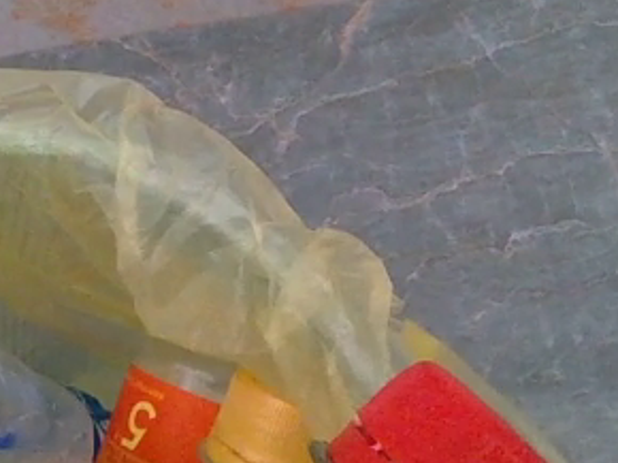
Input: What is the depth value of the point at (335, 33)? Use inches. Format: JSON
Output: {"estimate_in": 19.3}
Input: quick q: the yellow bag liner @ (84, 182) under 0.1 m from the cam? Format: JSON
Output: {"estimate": false}
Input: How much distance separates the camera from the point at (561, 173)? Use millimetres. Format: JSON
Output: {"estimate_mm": 423}
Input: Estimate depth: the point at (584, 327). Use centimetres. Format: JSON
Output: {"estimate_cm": 39.5}
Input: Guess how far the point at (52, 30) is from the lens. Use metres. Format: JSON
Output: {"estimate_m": 0.529}
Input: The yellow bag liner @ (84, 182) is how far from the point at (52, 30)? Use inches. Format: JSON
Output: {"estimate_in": 16.0}
